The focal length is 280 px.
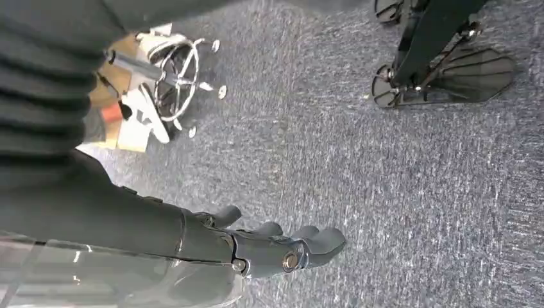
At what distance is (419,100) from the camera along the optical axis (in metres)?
0.548

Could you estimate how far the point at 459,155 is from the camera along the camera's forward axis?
50.1cm

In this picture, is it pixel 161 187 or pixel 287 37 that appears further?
pixel 161 187

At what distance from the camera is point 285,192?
75.0 cm

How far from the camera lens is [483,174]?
475 millimetres

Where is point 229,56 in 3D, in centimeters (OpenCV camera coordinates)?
(-14.9, -35.0, 97.6)

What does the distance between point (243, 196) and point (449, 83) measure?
600 mm

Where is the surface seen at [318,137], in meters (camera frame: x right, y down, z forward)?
(0.117, -0.047, 0.702)

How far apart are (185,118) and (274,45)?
0.486m

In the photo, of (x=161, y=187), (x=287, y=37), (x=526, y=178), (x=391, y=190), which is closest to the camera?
(x=526, y=178)

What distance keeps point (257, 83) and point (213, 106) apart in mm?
217

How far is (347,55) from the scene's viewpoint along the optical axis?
67.8 centimetres

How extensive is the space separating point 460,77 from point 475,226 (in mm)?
267

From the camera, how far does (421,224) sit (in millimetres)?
528

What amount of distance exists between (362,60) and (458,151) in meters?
0.291

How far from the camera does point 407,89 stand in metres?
0.544

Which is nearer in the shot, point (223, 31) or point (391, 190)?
point (391, 190)

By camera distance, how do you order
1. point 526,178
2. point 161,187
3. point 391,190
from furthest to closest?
point 161,187 → point 391,190 → point 526,178

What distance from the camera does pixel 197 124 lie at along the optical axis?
1053 millimetres

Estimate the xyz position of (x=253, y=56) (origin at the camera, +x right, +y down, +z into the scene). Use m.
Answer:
(-0.060, -0.323, 0.895)

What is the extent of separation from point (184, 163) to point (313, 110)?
0.600 metres

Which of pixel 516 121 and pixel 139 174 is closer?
pixel 516 121

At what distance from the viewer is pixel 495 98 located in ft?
1.565
